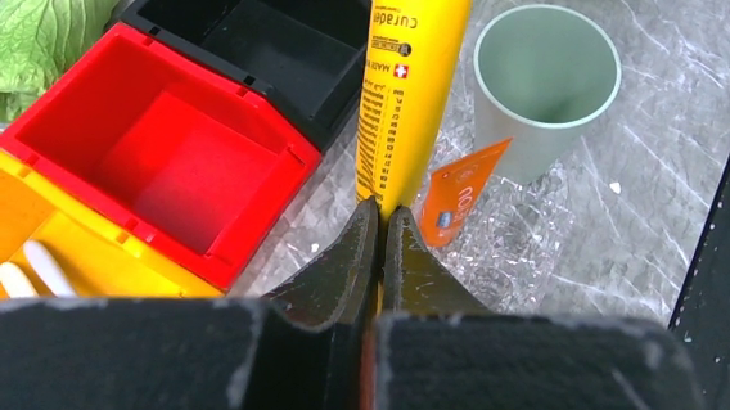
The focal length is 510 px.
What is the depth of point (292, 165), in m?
0.375
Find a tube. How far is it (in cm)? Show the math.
Pixel: (420, 7)
Opposite edges: (370, 29), (461, 43)
Size in the image = sqrt((461 - 370)^2 + (43 - 29)^2) = 92 px
Actual size ≈ 2.5 cm
Distance from the camera = focal length * actual size / size in the image = 510 * 2.5 / 92 = 13.9 cm
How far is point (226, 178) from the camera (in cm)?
40.9
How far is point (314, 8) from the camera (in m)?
0.435
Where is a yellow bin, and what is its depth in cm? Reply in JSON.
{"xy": [100, 257], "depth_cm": 37.8}
